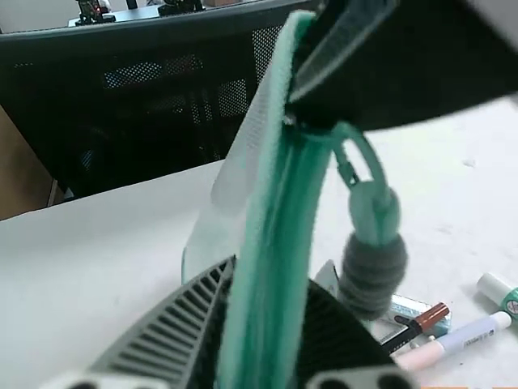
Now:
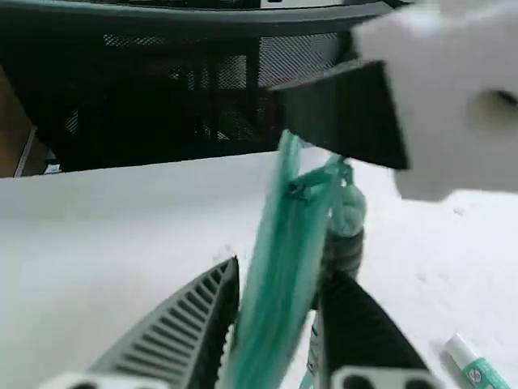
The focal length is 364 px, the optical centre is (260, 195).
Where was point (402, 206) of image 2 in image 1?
[415, 170]
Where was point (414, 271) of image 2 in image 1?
[435, 225]
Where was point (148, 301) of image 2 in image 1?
hidden
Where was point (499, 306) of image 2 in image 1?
out of view
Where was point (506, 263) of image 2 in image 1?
out of view
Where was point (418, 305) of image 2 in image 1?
[444, 254]
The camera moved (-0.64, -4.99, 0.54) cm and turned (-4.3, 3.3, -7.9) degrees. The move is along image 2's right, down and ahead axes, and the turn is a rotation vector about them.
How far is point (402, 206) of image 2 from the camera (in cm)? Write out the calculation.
Same point in image 1: (415, 170)
Lens distortion: small
With the camera's turn undone = (415, 170) rotated by (4.3, -3.3, 7.9) degrees = (395, 163)
Shift in y = 163 - 206 = -43 px
Pixels from centre = 163 - 195 = -32 px
Depth = (focal length * move down - pixels from centre * move ahead) / shift = (364 * (-4.99) - (-32) * 0.54) / (-43) = (-1816.36 - (-17.28)) / (-43) = -1799.08 / (-43) = 41.8 cm
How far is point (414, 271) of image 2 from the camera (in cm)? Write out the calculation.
Same point in image 1: (435, 225)
Lens distortion: small
With the camera's turn undone = (435, 225) rotated by (4.3, -3.3, 7.9) degrees = (405, 219)
Shift in y = 219 - 271 = -52 px
Pixels from centre = 219 - 195 = 24 px
Depth = (focal length * move down - pixels from centre * move ahead) / shift = (364 * (-4.99) - 24 * 0.54) / (-52) = (-1816.36 - 12.96) / (-52) = -1829.32 / (-52) = 35.2 cm
